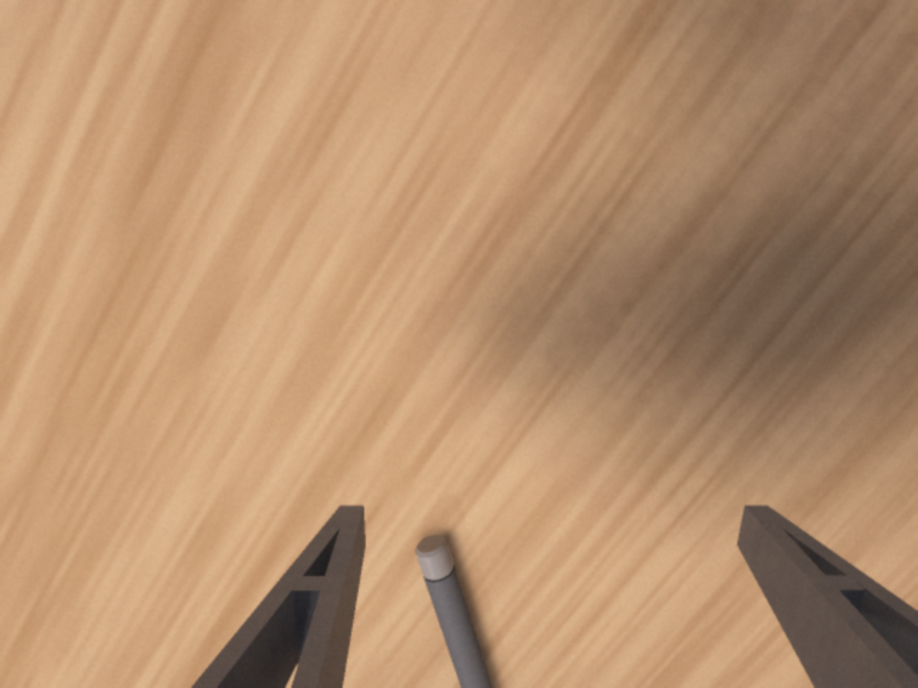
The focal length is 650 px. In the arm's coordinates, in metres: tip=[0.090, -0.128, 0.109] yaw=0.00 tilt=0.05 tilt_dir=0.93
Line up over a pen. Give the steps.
Pen: at (452, 612)
Where the gripper would land: (507, 377)
Offset right in the picture ≈ -0.015 m
Offset up in the picture ≈ -0.069 m
Picture right, in the arm's axes = (cos(yaw), sin(yaw)) = (cos(0.00), sin(0.00)) = (1.000, 0.000)
Picture up, in the arm's axes = (-sin(yaw), cos(yaw)) = (0.000, 1.000)
Move = offset right · picture right + offset up · picture up = -0.015 · (1.000, 0.000) + (-0.069) · (0.000, 1.000) = (-0.015, -0.069) m
Goal = tip + move = (0.090, -0.128) + (-0.015, -0.069) = (0.075, -0.197) m
Length of the move = √((-0.015)² + (-0.069)²) = 0.071 m
Lined up to begin with (within 0.02 m)? 0.071 ≥ 0.02, so no
